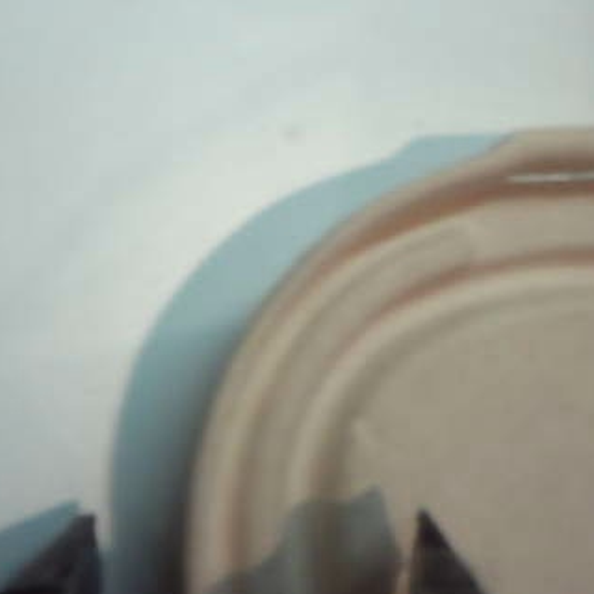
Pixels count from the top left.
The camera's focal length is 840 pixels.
Going 0.02 meters along the direction the fingers point: short of the beige oblong lid @ (583, 346) still?
=> yes
can u tell if the beige oblong lid @ (583, 346) is left or right of gripper
=> right
